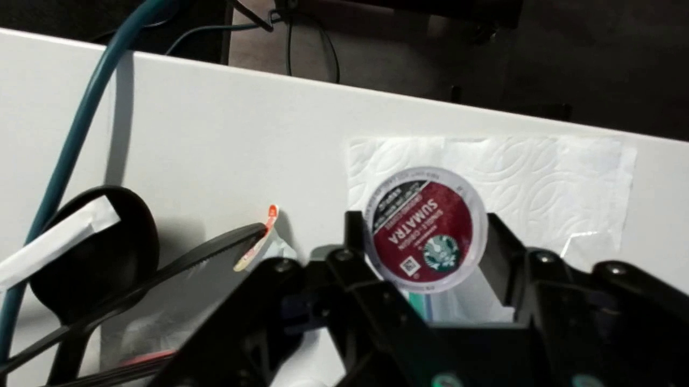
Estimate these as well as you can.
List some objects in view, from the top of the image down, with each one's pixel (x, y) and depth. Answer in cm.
1. white paper towel: [548, 191], 26.2 cm
2. white paper straw wrapper: [98, 215], 19.9 cm
3. black plastic utensil: [245, 237], 23.4 cm
4. black plastic utensil: [112, 261], 23.3 cm
5. clear plastic bag: [473, 300], 27.2 cm
6. torn plastic wrapper: [473, 300], 27.2 cm
7. torn plastic wrapper: [172, 311], 26.8 cm

